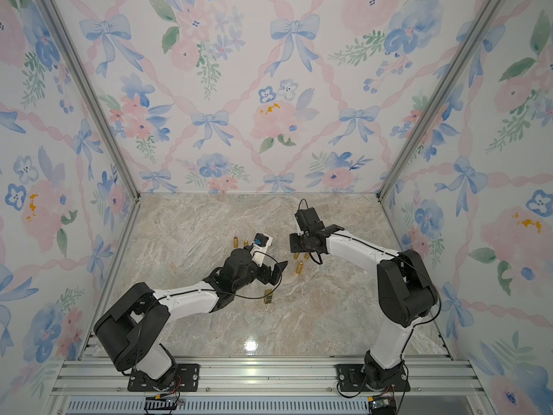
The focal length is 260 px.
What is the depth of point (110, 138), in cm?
100.3
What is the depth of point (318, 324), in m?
0.86
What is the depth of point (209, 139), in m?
1.05
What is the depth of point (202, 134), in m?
1.03
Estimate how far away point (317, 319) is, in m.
0.87
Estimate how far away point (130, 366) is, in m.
0.45
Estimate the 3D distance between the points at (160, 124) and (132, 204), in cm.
45.0
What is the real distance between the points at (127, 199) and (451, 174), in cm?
129.3
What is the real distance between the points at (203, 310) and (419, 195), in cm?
94.0
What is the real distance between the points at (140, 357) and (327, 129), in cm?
96.5
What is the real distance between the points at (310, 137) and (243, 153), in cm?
28.0
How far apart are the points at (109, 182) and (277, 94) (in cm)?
74.4
